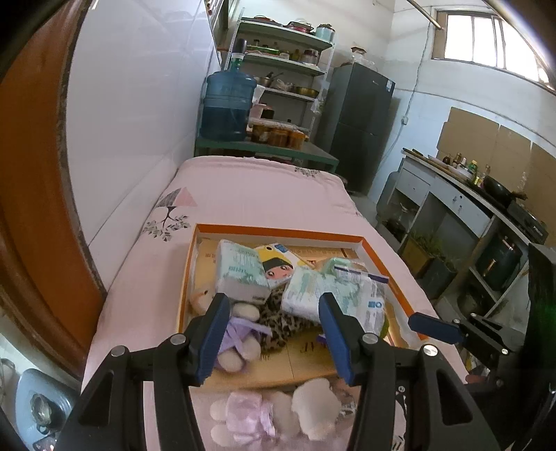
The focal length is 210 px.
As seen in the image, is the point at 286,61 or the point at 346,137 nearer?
the point at 286,61

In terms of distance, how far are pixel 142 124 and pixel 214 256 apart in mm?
266

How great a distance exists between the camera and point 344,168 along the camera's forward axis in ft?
7.108

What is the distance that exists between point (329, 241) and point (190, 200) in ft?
0.973

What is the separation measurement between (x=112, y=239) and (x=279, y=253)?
9.66 inches

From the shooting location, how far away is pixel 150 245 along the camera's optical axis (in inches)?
11.36

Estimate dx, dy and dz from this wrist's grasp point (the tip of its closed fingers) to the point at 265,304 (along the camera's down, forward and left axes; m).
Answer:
(0.033, 0.095, 0.011)

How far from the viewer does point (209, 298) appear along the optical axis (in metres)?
0.196

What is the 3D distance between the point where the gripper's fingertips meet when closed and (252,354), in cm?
8.0

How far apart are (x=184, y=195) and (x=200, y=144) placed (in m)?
0.693

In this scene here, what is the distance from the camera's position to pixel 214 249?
309mm

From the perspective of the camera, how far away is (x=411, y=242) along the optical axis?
125.7 centimetres

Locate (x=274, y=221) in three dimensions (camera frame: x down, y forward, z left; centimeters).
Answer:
(-4.2, 42.1, 0.3)

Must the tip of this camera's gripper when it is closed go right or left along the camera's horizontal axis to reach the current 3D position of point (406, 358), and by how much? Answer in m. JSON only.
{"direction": "right", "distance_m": 0.052}

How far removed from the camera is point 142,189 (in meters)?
0.334

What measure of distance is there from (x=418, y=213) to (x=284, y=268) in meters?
1.343

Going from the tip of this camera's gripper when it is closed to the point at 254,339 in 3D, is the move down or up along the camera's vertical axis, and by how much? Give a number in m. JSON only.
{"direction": "down", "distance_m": 0.053}

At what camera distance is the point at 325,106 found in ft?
6.447

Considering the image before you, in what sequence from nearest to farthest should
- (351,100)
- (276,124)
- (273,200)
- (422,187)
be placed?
(273,200), (276,124), (422,187), (351,100)

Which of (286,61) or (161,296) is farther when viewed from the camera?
(286,61)

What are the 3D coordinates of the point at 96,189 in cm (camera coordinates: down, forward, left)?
(-6.0, 17.5, 20.7)

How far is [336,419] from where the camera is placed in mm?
119

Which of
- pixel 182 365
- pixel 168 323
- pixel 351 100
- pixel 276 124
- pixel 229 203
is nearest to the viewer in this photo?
pixel 182 365

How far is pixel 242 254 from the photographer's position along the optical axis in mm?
230

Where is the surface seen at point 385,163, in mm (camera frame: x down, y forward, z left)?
(-922, 2121, -1281)

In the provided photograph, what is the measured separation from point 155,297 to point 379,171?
2611mm

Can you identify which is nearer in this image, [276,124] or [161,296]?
[161,296]
